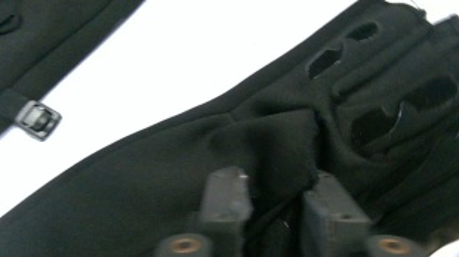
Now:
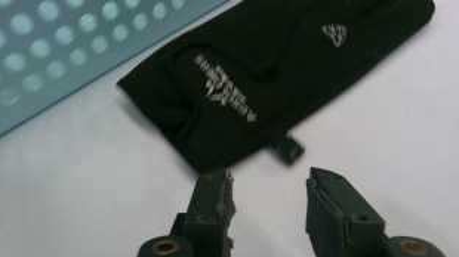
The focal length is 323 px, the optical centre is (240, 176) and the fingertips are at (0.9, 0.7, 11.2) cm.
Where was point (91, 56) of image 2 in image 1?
out of view
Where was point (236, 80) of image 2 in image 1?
out of view
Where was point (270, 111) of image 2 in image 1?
[4, 75]
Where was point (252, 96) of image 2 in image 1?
out of view
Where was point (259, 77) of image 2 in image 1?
out of view
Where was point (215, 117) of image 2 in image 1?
out of view
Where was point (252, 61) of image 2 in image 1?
out of view
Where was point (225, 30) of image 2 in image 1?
out of view
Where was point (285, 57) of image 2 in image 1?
out of view
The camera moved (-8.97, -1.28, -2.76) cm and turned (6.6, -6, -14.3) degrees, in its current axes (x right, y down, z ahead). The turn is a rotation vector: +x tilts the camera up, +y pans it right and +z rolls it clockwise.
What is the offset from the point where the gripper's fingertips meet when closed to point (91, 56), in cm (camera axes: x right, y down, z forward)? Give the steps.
In image 1: out of view, so can't triangulate
Depth by eye ≈ 20.0 cm
Right of the camera ≈ -9.4 cm
Down from the camera ≈ -7.5 cm
From the fingertips = (right, down, depth) - fingertips = (-9.4, -7.5, 20.0) - (0.9, 0.7, 11.2) = (-10.3, -8.2, 8.8) cm
If I closed now, would that point be between the fingertips? no
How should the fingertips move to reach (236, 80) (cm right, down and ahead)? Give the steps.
In image 1: out of view, so can't triangulate
Depth by eye ≈ 18.2 cm
Right of the camera = (x - centre x) · depth / focal length = (236 - 240) · 18.2 / 323 = -0.2 cm
Down from the camera = (y - centre y) · depth / focal length = (80 - 176) · 18.2 / 323 = -5.4 cm
From the fingertips = (right, down, depth) - fingertips = (-0.2, -5.4, 18.2) - (0.9, 0.7, 11.2) = (-1.1, -6.1, 7.0) cm
If I closed now, would that point be between the fingertips? no
